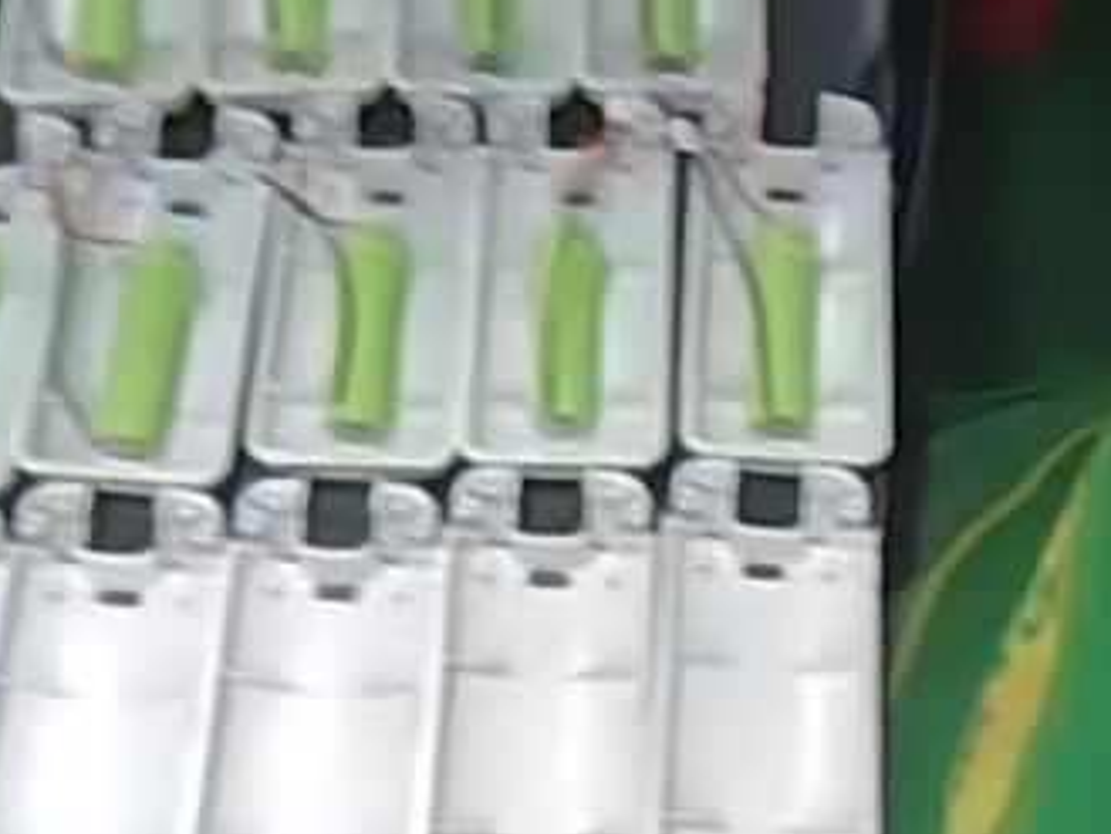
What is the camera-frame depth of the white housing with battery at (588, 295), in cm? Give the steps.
Edge pixels: (608, 117), (596, 471)
Actual span parallel to the image plane: about 8.2 cm
Span in the image = sqrt((608 - 596)^2 + (471 - 117)^2) = 354 px
Focal length: about 1930 px
Distance from the camera = focal length * actual span / span in the image = 1930 * 8.2 / 354 = 44.7 cm
